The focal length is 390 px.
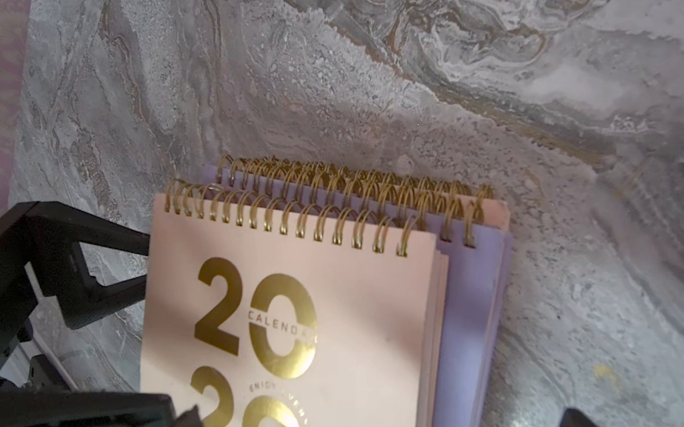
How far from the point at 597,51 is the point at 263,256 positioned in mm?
152

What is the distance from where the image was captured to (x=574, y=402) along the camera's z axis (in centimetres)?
15.0

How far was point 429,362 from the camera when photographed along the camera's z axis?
0.396ft

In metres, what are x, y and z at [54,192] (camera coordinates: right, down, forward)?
(-0.314, -0.022, 0.453)

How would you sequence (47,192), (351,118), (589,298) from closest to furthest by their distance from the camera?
(589,298), (351,118), (47,192)

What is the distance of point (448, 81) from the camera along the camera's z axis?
18.1cm

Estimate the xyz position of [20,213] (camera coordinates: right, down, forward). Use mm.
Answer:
(-154, 0, 200)

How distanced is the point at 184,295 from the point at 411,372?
11.2 centimetres

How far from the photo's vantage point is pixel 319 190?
6.29 inches

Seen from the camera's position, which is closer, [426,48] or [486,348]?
[486,348]

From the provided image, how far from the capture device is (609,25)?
0.142 metres

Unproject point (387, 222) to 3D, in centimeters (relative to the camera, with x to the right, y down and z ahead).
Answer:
(1.6, 0.3, 13.2)

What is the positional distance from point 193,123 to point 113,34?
0.150 m

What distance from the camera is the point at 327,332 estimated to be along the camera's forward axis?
5.36 inches

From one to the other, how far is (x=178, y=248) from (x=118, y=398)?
2.56 inches

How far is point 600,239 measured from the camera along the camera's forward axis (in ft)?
0.474

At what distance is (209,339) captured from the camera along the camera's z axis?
0.171 m

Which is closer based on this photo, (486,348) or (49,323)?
(486,348)

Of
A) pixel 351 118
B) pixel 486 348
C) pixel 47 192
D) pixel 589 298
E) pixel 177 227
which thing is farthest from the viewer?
pixel 47 192

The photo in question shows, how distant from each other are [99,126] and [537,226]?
39.8 cm

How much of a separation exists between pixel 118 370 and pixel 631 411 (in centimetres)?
39.6

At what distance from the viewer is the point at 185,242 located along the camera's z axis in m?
0.180

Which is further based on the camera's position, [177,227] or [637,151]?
[177,227]
